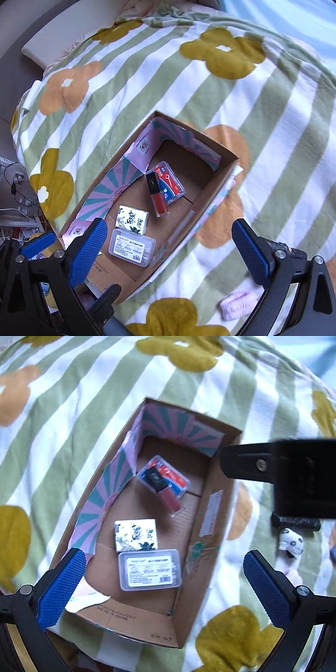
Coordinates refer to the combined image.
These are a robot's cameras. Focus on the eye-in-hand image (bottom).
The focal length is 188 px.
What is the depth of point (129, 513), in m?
0.321
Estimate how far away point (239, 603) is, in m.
0.281
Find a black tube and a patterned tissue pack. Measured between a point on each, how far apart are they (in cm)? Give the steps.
Black tube: at (295, 523), depth ≈ 32.5 cm
Patterned tissue pack: at (136, 535), depth ≈ 29.3 cm
Gap across the image ≈ 32.2 cm
Depth gap = 32.5 - 29.3 = 3.2 cm
Straight-line distance = √(gap across the image² + depth gap²) = √(32.2² + 3.2²) = 32.4 cm
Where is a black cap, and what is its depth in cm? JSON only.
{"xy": [156, 479], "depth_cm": 29.5}
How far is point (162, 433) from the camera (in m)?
0.336
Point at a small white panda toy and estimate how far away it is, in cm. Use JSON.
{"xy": [292, 544], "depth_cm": 31.2}
